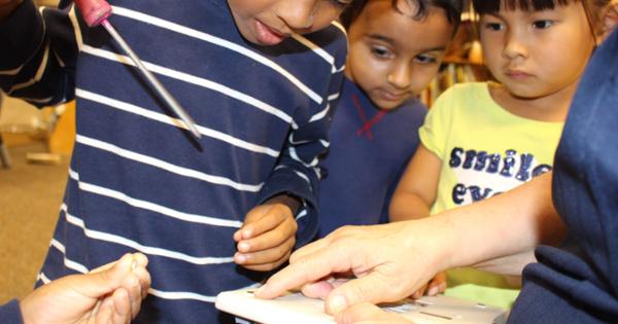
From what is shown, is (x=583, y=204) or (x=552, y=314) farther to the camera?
(x=552, y=314)

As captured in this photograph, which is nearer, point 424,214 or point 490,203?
point 490,203

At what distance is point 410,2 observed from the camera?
1.04 meters

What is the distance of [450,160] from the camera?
106 centimetres

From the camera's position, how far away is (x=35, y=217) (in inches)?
89.6

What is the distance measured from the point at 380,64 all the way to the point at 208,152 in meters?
0.41

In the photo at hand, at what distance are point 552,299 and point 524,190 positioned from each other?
0.25 metres

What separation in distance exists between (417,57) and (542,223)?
486 mm

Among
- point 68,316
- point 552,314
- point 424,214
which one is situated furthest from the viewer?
point 424,214

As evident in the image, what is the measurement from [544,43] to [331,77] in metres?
0.34

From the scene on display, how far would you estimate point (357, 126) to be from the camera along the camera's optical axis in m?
1.17

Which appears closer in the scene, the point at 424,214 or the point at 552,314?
the point at 552,314

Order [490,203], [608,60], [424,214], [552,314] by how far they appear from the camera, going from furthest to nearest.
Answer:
[424,214], [490,203], [552,314], [608,60]

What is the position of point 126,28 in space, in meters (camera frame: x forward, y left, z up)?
(0.78, 0.24, 0.17)

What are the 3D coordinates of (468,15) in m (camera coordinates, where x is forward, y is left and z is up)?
(1.21, -0.32, 0.29)

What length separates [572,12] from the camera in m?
0.94

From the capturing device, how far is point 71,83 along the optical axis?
0.89 metres

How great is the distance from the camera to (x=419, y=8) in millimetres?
1041

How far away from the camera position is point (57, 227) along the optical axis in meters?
0.88

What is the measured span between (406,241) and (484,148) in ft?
1.48

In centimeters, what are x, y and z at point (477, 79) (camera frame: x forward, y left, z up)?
(307, -85, 42)

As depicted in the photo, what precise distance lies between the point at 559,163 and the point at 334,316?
24cm

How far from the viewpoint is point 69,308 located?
562 millimetres
